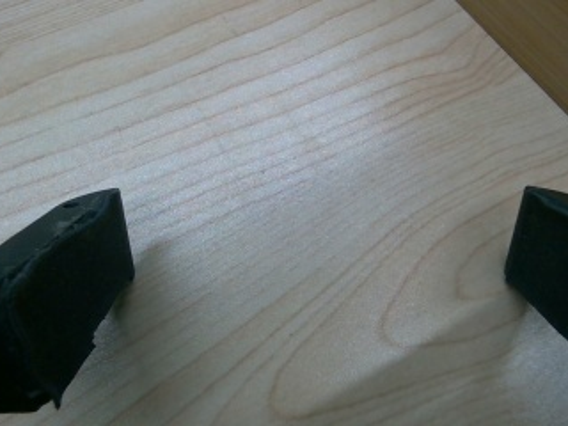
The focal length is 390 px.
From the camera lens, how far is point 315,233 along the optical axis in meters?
0.10

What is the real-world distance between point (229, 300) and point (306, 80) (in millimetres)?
69

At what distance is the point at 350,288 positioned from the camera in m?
0.09

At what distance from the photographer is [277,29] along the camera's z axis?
12.5 centimetres

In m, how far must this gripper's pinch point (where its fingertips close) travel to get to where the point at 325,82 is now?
0.04

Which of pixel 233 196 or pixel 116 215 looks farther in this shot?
pixel 233 196

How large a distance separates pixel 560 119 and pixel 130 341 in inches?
5.14

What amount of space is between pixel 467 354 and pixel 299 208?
5.3cm

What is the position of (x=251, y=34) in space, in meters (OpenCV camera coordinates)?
(-0.010, -0.057, 0.124)

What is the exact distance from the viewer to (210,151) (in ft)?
0.35

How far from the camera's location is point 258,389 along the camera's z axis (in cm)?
8.5

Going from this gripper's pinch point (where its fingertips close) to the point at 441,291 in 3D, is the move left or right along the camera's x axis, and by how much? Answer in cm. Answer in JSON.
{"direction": "right", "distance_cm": 2.5}

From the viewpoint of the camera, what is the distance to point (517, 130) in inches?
4.27

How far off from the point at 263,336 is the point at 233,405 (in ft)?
0.05

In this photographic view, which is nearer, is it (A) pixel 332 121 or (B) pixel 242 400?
(B) pixel 242 400

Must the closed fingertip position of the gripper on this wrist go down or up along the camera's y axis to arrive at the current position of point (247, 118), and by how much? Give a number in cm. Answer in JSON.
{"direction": "up", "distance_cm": 3.0}

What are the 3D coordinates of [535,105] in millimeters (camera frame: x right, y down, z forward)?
(74, -32, 112)

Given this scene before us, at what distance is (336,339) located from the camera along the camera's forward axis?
0.09m

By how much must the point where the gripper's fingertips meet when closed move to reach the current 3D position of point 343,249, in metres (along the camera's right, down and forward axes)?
(0.002, 0.007, -0.015)

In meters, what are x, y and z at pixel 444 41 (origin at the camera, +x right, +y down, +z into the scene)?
(0.051, -0.055, 0.121)

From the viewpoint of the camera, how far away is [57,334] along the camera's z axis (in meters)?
0.06

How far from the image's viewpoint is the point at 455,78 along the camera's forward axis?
116mm

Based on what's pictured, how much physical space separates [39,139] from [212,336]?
0.248 ft

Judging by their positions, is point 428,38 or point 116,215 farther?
point 428,38
